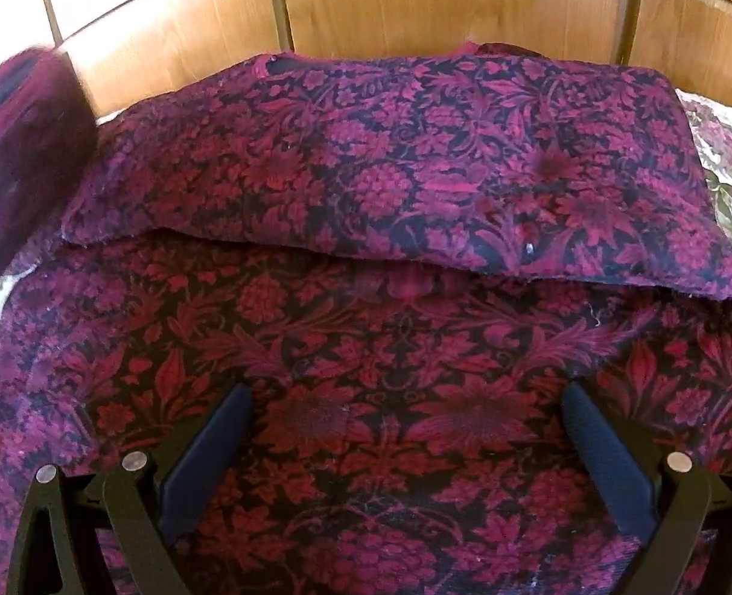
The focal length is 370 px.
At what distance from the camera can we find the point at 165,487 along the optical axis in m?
0.063

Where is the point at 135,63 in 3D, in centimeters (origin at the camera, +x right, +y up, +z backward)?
(-34.1, 32.3, -37.5)

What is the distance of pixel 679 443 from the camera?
7.5 centimetres

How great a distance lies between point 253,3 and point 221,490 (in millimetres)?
456

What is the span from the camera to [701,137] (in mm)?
194

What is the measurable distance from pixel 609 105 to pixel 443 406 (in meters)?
0.164

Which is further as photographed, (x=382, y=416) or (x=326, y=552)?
(x=382, y=416)

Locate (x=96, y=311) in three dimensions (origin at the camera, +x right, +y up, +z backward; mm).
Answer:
(-122, -8, -136)

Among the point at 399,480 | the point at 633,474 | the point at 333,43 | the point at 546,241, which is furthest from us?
the point at 333,43

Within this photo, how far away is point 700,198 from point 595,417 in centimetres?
13.7

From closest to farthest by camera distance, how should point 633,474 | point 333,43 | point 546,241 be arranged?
point 633,474 → point 546,241 → point 333,43

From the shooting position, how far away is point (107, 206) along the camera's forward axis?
0.164m

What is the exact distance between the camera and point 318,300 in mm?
123

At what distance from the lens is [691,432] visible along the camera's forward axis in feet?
0.245

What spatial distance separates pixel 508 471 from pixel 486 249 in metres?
0.067

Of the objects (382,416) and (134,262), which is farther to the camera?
(134,262)

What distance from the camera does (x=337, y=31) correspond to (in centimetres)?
33.6

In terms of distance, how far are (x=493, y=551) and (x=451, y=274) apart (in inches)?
3.43

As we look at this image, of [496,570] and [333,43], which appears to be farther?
[333,43]

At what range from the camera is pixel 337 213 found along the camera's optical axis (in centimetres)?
13.0

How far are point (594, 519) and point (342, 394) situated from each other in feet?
0.256

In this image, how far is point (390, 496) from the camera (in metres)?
0.083

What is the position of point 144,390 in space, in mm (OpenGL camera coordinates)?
(-77, -32, -109)
